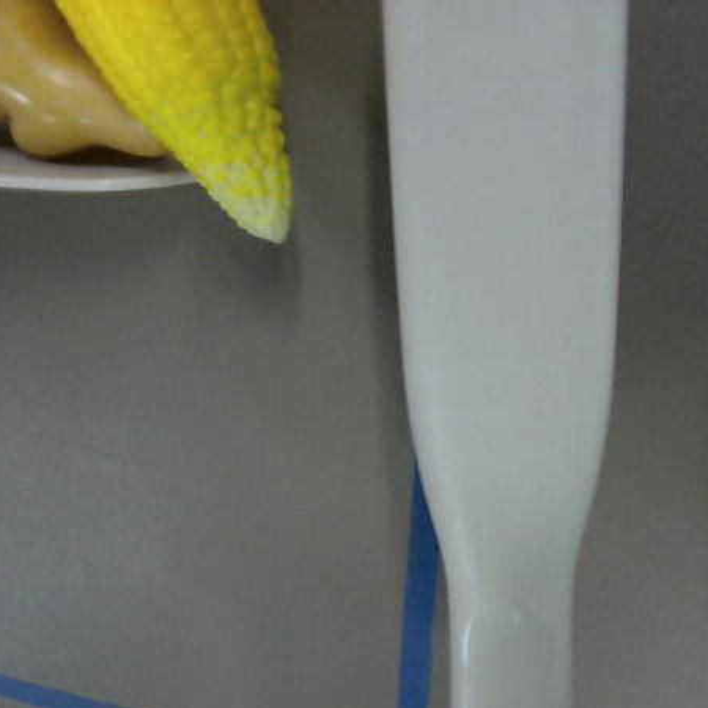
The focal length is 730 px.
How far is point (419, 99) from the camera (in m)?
0.111
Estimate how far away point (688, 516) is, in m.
0.201
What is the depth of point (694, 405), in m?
0.193
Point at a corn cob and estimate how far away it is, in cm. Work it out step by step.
Position in the image: (191, 63)
Opposite edges: (151, 133), (275, 46)
Size in the image = √((275 - 151)² + (133 - 46)²) = 151 px
Real size ≈ 3.6 cm
Depth = focal length · real size / size in the image = 730 · 3.6 / 151 = 17.4 cm
